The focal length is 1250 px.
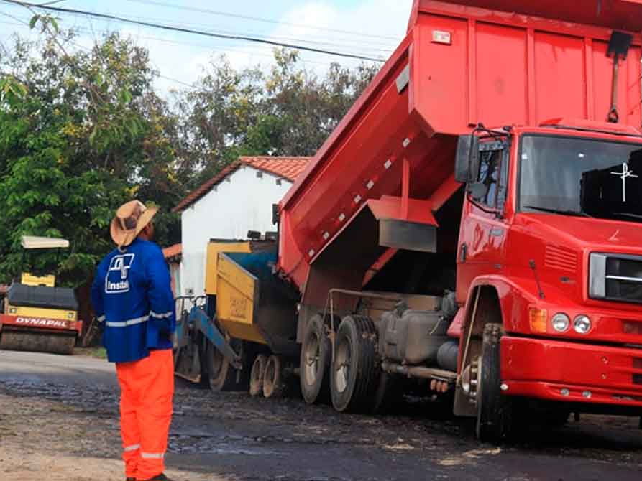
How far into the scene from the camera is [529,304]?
9204 mm

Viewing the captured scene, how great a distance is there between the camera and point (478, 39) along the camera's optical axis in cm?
1139

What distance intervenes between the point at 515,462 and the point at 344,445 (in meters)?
1.53

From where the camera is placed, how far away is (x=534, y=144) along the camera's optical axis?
10.2 metres

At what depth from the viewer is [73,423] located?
10.8 metres

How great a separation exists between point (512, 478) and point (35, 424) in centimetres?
450

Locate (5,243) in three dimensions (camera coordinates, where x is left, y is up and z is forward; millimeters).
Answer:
(9009, -72, 35974)

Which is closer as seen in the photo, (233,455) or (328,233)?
(233,455)

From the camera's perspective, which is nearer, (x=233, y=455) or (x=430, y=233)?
(x=233, y=455)

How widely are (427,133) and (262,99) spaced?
3697cm

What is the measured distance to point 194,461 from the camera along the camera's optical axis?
27.8ft

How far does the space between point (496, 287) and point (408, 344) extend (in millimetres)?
2234

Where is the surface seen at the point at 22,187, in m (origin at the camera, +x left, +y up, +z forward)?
(8.30, 1.47, 35.04)

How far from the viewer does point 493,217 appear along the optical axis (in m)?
10.4

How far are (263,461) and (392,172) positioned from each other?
456 centimetres

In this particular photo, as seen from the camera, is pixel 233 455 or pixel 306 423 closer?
pixel 233 455

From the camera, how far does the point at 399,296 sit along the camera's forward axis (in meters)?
13.3

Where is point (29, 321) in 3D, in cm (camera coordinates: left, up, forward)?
(678, -190, 2926)

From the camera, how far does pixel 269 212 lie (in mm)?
35944

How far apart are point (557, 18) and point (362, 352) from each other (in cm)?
393

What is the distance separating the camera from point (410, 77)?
37.1ft

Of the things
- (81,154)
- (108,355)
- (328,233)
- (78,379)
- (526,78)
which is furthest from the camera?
(81,154)

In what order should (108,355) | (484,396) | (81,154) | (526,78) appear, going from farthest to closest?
(81,154), (526,78), (484,396), (108,355)
